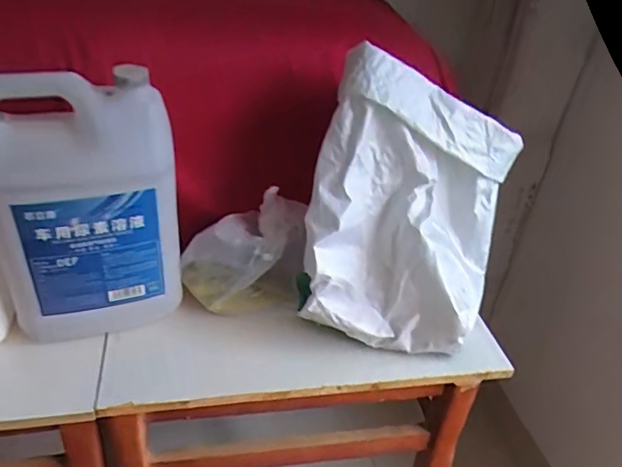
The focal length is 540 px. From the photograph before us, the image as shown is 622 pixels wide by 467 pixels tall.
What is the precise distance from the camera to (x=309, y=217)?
2.437 feet

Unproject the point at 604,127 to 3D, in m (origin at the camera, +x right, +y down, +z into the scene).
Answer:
(0.715, -0.258, 1.312)

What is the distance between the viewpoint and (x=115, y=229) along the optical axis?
0.671 meters

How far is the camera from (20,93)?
2.041 ft

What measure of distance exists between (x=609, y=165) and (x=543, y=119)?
0.244m

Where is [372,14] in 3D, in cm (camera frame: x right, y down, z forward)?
(10.2, -36.3, 89.6)

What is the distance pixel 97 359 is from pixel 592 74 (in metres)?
1.178

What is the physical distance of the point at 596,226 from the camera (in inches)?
58.67

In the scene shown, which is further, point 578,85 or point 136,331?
point 578,85

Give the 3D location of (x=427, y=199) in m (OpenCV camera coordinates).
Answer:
(0.165, -0.048, 0.760)

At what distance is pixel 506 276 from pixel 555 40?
0.672 meters

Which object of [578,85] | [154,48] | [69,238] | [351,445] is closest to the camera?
[154,48]

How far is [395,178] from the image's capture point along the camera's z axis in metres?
0.770

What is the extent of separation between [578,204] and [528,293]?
306 millimetres

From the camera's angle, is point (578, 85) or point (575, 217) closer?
point (578, 85)

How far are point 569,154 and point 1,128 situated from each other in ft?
4.084

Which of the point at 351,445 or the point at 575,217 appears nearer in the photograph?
the point at 351,445

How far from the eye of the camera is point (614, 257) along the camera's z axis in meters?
1.531

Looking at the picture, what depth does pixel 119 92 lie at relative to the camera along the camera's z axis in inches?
24.23

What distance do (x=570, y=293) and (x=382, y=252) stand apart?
1.052 m

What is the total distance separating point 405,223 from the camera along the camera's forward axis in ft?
2.526

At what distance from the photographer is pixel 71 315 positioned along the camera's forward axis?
73.9 centimetres

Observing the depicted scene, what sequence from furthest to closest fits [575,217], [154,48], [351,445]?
[575,217]
[351,445]
[154,48]
